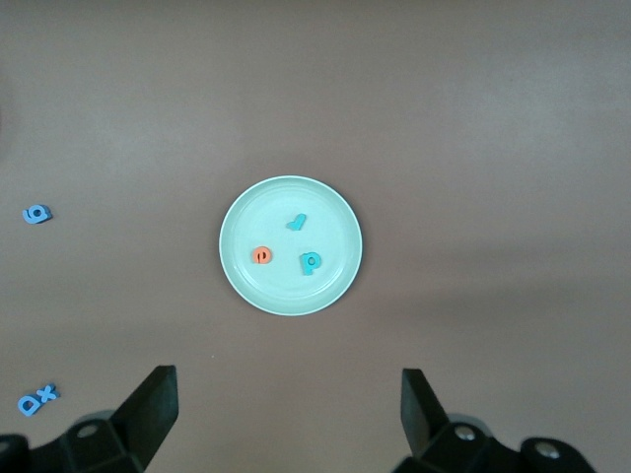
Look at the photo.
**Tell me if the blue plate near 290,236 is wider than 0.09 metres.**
yes

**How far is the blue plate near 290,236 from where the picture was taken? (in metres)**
0.550 metres

